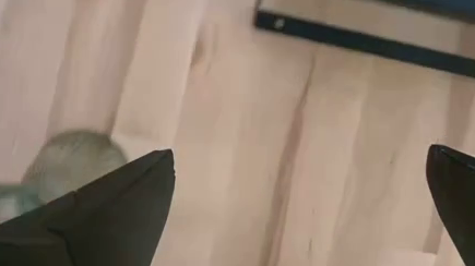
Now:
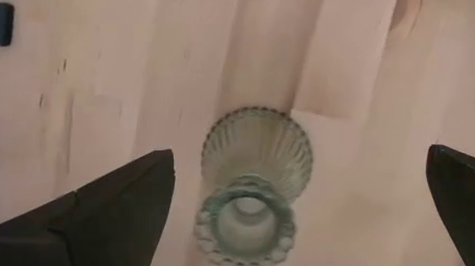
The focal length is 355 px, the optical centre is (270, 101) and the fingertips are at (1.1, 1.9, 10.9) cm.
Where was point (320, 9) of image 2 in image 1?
[134, 51]
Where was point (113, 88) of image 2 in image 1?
out of view
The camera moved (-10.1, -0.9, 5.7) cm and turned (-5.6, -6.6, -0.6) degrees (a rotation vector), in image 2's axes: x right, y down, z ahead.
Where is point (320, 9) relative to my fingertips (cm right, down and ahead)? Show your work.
In image 1: (134, 51)
Lens distortion: small
Corrected for the turn = (134, 51) rotated by (5.6, 6.6, 0.6) degrees = (178, 16)
Disparity in x = 178 - 320 = -142 px
Pixels from centre = 178 - 270 = -92 px
Depth = (focal length * move right - pixels from centre * move ahead) / disparity = (355 * (-10.1) - (-92) * 5.7) / (-142) = (-3585.5 - (-524.4)) / (-142) = -3061.1 / (-142) = 21.6 cm
Right of the camera = (x - centre x) * depth / focal length = (320 - 270) * 21.6 / 355 = 3.0 cm
Down from the camera = (y - centre y) * depth / focal length = (9 - 101) * 21.6 / 355 = -5.6 cm
From the fingertips = (right, down, depth) - fingertips = (3.0, -5.6, 21.6) - (1.1, 1.9, 10.9) = (1.9, -7.5, 10.7) cm
If I closed now, would that point be between the fingertips? no
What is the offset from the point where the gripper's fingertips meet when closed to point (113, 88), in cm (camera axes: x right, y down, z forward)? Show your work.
In image 1: out of view, so can't triangulate
Depth ~ 22.4 cm
Right of the camera = (x - centre x) * depth / focal length = (113 - 270) * 22.4 / 355 = -9.9 cm
Down from the camera = (y - centre y) * depth / focal length = (88 - 101) * 22.4 / 355 = -0.8 cm
From the fingertips = (right, down, depth) - fingertips = (-9.9, -0.8, 22.4) - (1.1, 1.9, 10.9) = (-11.0, -2.7, 11.5) cm
If I closed now, would that point be between the fingertips? no
